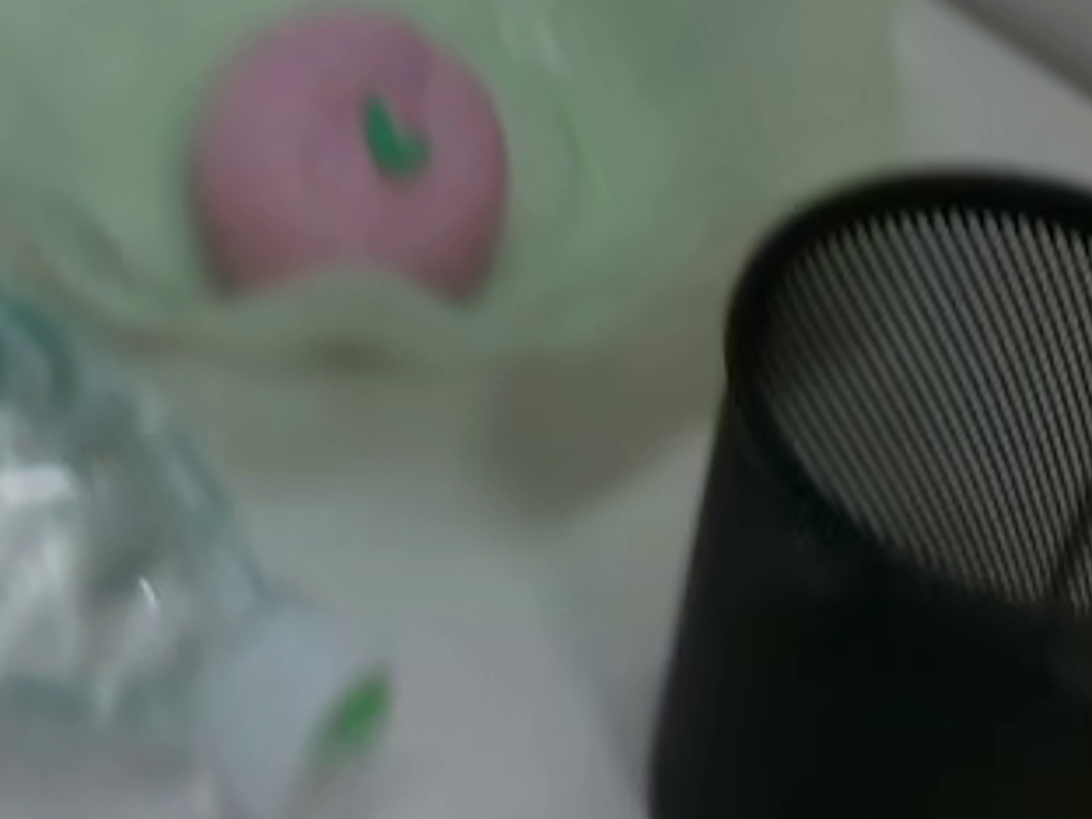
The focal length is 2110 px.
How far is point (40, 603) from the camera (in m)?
0.330
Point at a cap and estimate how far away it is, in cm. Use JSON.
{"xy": [295, 698], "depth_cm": 31.7}
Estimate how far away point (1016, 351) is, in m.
0.330
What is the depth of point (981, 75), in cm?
49.8
